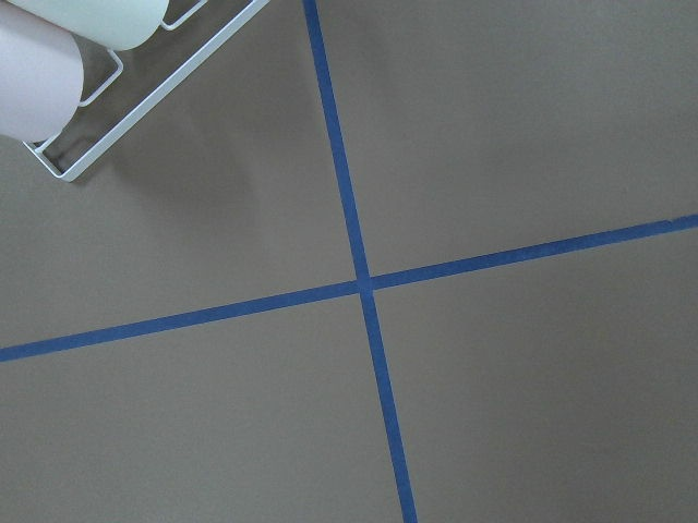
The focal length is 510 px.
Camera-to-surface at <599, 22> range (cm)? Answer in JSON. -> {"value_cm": 38.6}
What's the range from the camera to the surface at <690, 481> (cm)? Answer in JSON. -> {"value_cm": 37.1}
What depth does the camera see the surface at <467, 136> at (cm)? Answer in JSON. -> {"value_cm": 38.4}
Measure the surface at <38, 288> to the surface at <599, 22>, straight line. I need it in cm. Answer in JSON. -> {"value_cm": 47.2}
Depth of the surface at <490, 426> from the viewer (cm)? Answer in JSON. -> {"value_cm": 37.4}
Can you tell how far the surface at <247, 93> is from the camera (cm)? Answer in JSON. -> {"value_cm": 38.7}
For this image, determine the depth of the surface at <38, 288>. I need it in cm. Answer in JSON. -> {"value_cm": 38.3}
